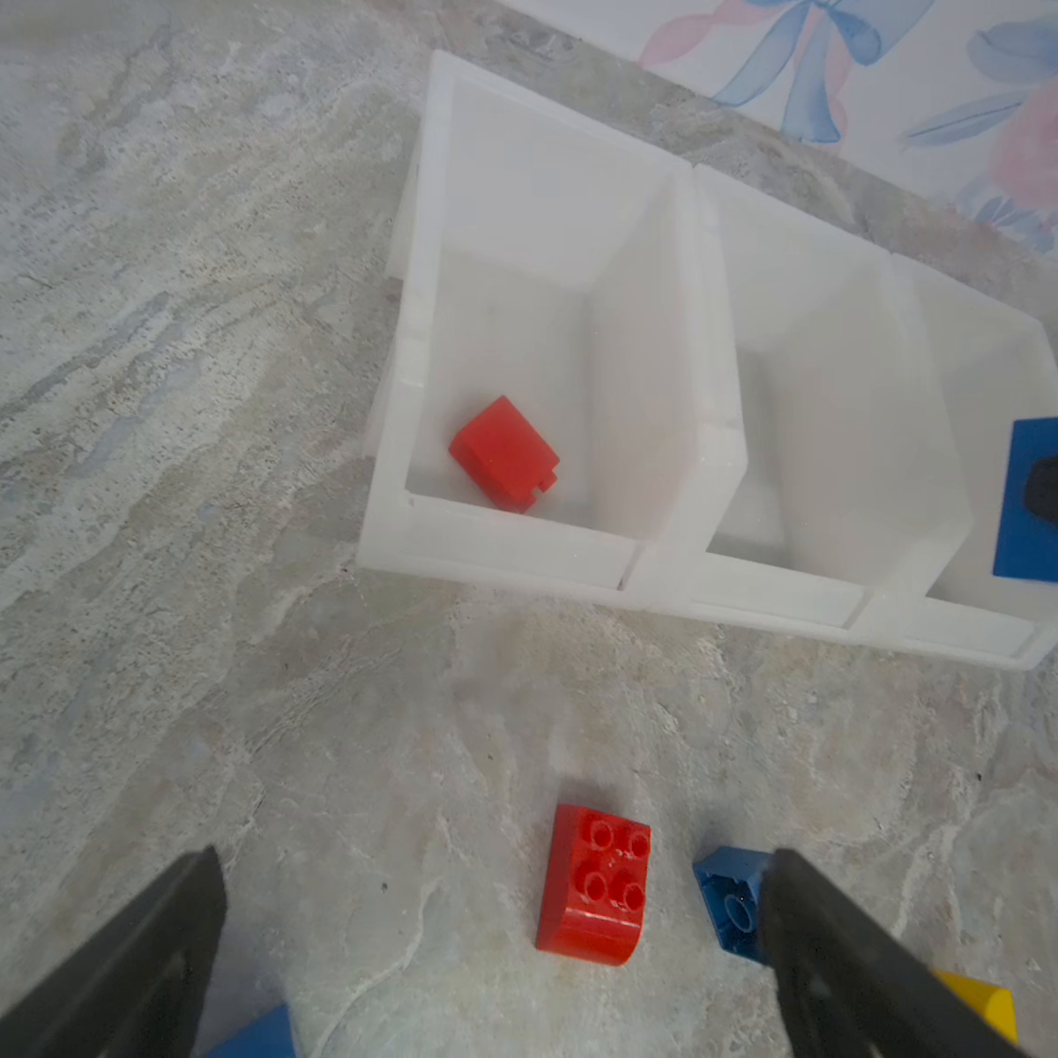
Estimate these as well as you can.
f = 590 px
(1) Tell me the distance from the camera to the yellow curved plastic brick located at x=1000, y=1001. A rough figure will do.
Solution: Estimated at 10 inches.
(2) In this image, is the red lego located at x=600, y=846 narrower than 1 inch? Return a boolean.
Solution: False
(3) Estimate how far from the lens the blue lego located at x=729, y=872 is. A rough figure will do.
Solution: Looks like 9 inches.
